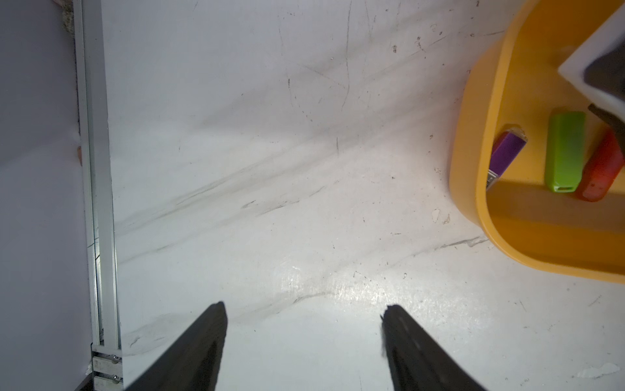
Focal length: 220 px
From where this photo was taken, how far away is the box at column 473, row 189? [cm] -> 13.8
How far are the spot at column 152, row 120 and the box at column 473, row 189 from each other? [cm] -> 29.7
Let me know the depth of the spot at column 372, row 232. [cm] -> 21.3
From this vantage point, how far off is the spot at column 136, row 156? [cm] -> 24.3
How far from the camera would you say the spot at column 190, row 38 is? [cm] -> 21.8
